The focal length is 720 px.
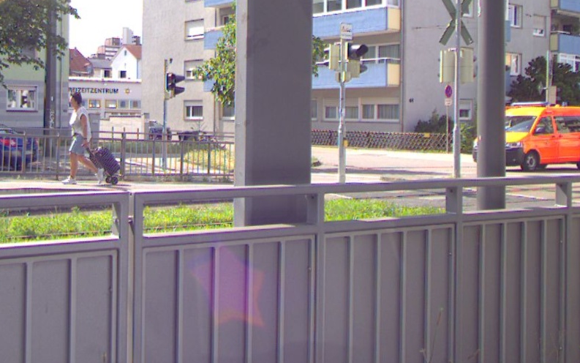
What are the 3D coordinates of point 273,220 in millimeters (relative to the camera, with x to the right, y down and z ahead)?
(-249, 508, 10008)

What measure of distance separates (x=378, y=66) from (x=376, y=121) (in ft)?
10.3

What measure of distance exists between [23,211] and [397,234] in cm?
503

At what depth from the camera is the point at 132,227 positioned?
358 inches

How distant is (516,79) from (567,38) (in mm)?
9743

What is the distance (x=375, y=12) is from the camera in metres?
37.0

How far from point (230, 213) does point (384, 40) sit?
1161 inches

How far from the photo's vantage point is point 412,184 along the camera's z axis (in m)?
2.84

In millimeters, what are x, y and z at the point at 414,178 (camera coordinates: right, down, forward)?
(436, -15, 2782)

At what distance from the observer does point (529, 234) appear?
993 cm

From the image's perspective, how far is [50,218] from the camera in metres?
9.48

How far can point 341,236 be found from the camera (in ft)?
29.0

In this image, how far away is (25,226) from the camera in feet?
29.1

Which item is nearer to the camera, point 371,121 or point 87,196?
point 87,196

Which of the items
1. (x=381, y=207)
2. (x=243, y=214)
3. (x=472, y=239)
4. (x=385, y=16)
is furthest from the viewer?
(x=385, y=16)

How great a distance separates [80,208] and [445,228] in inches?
196

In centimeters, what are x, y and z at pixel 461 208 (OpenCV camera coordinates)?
(253, 37, 1180)

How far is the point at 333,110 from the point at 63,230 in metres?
33.3

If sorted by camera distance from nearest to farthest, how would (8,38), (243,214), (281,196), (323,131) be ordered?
(243,214), (281,196), (8,38), (323,131)

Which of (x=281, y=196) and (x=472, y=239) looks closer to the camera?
(x=472, y=239)

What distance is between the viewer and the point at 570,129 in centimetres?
2723

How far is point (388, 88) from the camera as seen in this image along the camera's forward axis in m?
38.4

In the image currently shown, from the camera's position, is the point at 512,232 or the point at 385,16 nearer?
the point at 512,232
